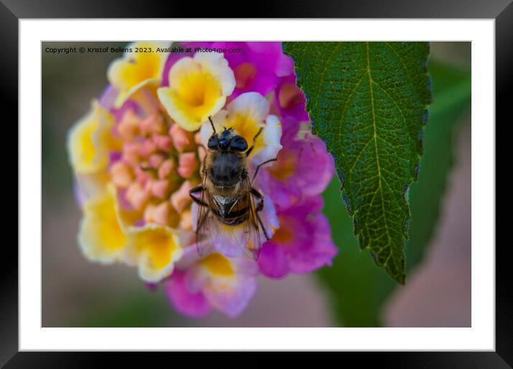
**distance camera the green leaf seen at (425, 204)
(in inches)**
4.7 in.

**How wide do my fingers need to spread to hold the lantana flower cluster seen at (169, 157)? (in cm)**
3.3 cm.

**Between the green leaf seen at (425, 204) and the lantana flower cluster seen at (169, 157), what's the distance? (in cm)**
4.2 cm.

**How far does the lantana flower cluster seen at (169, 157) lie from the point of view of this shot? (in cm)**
9.9 cm.

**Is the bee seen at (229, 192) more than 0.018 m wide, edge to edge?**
No.

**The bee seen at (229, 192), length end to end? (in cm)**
1.7 cm.

